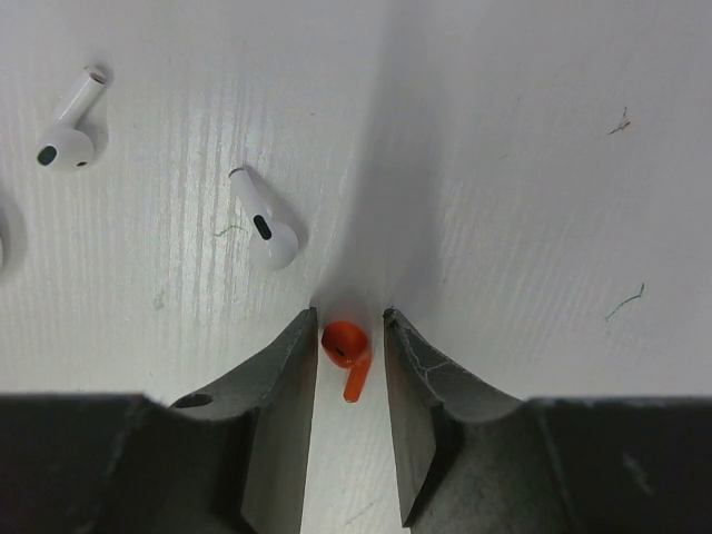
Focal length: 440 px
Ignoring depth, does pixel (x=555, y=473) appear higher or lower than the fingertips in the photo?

lower

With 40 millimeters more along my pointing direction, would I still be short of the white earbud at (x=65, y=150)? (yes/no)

no

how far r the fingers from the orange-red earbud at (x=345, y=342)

9 millimeters

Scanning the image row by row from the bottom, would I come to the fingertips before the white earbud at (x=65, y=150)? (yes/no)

yes

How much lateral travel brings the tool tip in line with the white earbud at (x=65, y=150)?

left: 81 millimeters

